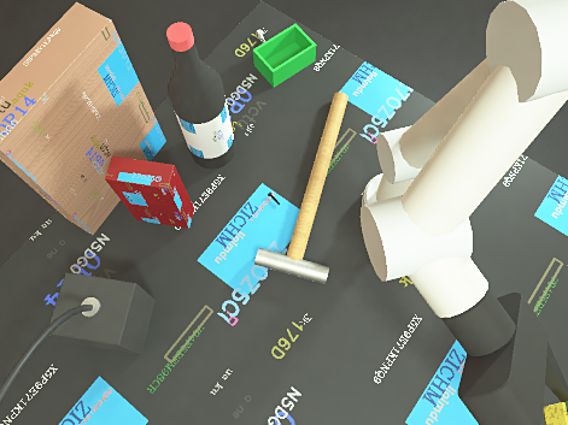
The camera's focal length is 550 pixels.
3D dist the bottle located at (199,101) to the box located at (151,190) (centimeters): 13.6
3D dist the tray located at (282,52) to point (152,143) (centimeters): 29.4
3D dist the hammer located at (309,206) to point (133,322) (centimeters): 30.9
3D dist point (154,212) to point (46,81) (centimeters): 27.0
